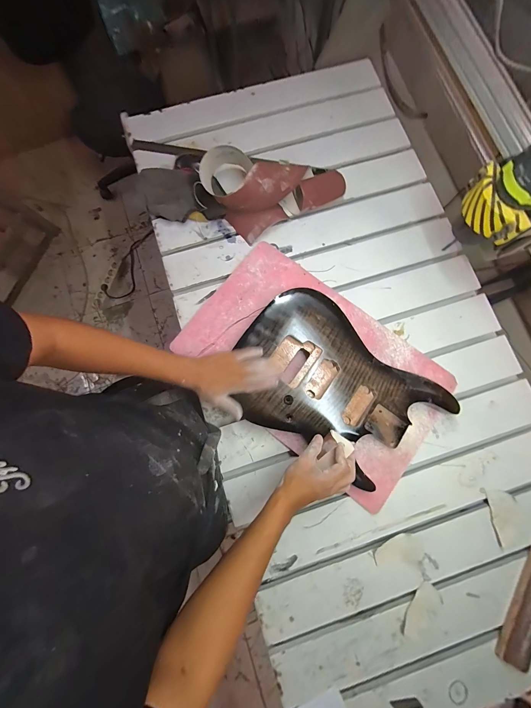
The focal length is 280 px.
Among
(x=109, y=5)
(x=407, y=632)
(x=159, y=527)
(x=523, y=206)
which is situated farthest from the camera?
(x=109, y=5)

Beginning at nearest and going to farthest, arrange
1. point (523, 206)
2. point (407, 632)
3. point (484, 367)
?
1. point (523, 206)
2. point (407, 632)
3. point (484, 367)

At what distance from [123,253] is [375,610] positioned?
1.715 m

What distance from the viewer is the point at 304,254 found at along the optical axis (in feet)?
2.131

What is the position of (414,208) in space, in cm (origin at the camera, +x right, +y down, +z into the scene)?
(37.1, -36.5, 67.2)

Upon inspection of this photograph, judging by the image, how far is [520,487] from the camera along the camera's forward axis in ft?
1.873

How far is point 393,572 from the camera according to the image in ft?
1.781

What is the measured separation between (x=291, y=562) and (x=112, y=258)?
5.192ft

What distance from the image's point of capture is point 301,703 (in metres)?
0.515

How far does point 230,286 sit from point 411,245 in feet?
1.461

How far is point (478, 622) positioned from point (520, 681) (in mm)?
98

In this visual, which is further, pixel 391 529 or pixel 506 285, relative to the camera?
pixel 506 285

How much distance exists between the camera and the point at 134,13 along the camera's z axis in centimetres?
120.2

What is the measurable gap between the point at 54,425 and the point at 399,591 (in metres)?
0.657

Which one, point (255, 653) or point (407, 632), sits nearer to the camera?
point (407, 632)

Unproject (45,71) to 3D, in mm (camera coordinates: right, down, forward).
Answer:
(-1132, -1459, 1366)

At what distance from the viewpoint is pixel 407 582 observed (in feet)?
1.782

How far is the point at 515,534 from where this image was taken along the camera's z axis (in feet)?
1.799

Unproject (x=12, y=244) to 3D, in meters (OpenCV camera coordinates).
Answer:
(-1.331, -0.581, 1.436)

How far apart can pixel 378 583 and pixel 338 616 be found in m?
0.096

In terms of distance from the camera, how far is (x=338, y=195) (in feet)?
2.127

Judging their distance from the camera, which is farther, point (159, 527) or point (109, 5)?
point (109, 5)

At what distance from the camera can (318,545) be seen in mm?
554
